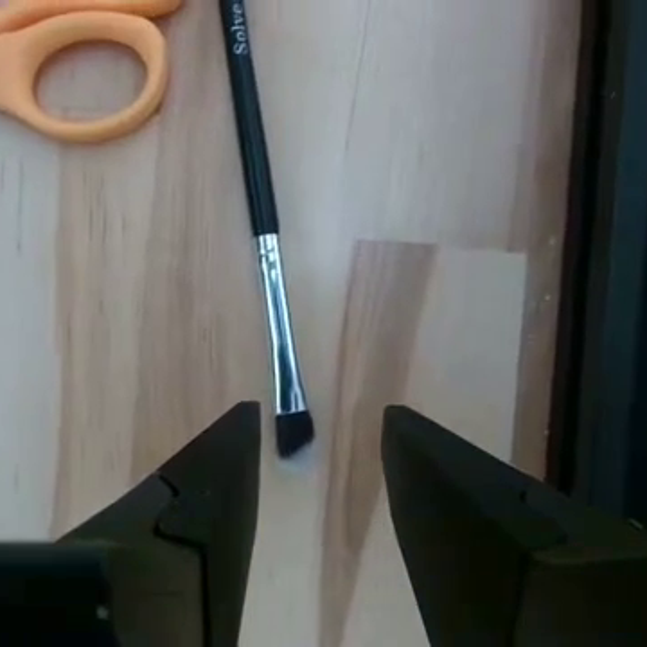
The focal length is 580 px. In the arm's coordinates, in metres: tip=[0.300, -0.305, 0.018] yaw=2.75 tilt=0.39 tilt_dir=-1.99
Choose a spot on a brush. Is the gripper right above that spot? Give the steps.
Brush: at (293, 416)
Going straight down, the gripper lands at: (313, 411)
Gap right in the picture ≈ -0.005 m
Gap up in the picture ≈ -0.001 m
Picture right, in the arm's axes = (cos(yaw), sin(yaw)) = (cos(2.75), sin(2.75)) = (-0.924, 0.382)
Picture up, in the arm's axes = (-sin(yaw), cos(yaw)) = (-0.382, -0.924)
Move = gap right × picture right + gap up × picture up = -0.005 × (-0.924, 0.382) + (-0.001) × (-0.382, -0.924) = (0.005, -0.001) m
Goal = tip + move = (0.300, -0.305) + (0.005, -0.001) = (0.305, -0.306) m
Distance to move = √(0.005² + (-0.001)²) = 0.005 m
Lined up (within 0.02 m)? 0.005 < 0.02, so yes
